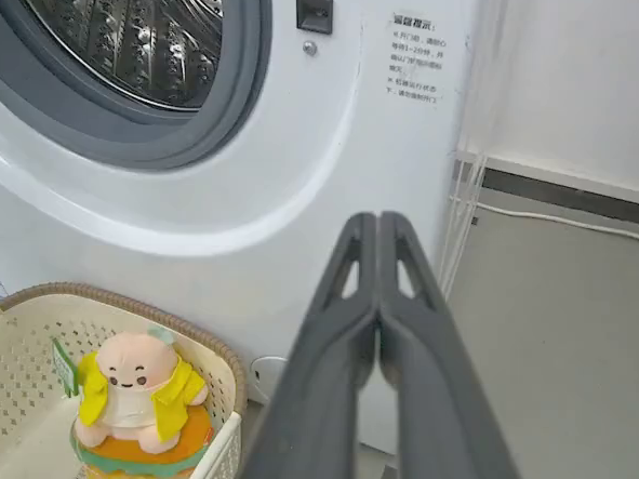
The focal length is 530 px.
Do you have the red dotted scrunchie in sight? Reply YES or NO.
NO
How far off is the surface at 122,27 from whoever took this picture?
around 56.5 cm
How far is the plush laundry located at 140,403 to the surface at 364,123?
around 36.8 cm
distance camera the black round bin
No black round bin in view, so I can't say.
